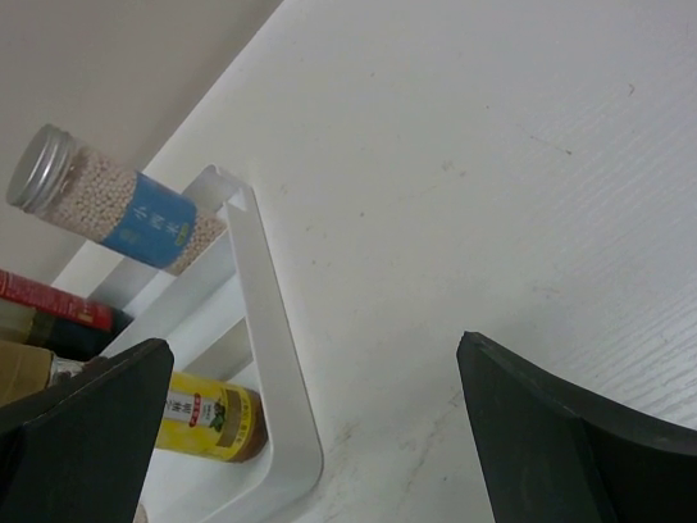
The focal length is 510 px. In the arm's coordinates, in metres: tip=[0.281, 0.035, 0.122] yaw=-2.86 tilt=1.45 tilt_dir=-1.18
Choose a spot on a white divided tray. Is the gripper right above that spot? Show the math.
White divided tray: pixel (218, 314)
Spot straight below the gripper: (487, 418)
Error right in the picture ≈ -0.196 m
Error up in the picture ≈ 0.117 m
Picture right, in the arm's axes = (cos(yaw), sin(yaw)) = (cos(-2.86), sin(-2.86)) = (-0.961, -0.278)
Picture up, in the arm's axes = (-sin(yaw), cos(yaw)) = (0.278, -0.961)
Move = error right · picture right + error up · picture up = -0.196 · (-0.961, -0.278) + 0.117 · (0.278, -0.961) = (0.221, -0.058) m
Target = tip + move = (0.281, 0.035) + (0.221, -0.058) = (0.502, -0.023) m
Distance to move = √(0.221² + (-0.058)²) = 0.228 m
Lined up (within 0.02 m)? 0.228 ≥ 0.02, so no
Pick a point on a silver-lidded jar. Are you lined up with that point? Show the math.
Silver-lidded jar: pixel (67, 183)
Spot straight below the gripper: (487, 418)
Error right in the picture ≈ -0.180 m
Error up in the picture ≈ 0.153 m
Picture right, in the arm's axes = (cos(yaw), sin(yaw)) = (cos(-2.86), sin(-2.86)) = (-0.961, -0.278)
Picture up, in the arm's axes = (-sin(yaw), cos(yaw)) = (0.278, -0.961)
Move = error right · picture right + error up · picture up = -0.180 · (-0.961, -0.278) + 0.153 · (0.278, -0.961) = (0.216, -0.097) m
Target = tip + move = (0.281, 0.035) + (0.216, -0.097) = (0.497, -0.062) m
Distance to move = √(0.216² + (-0.097)²) = 0.237 m
Lined up (within 0.02 m)? 0.237 ≥ 0.02, so no
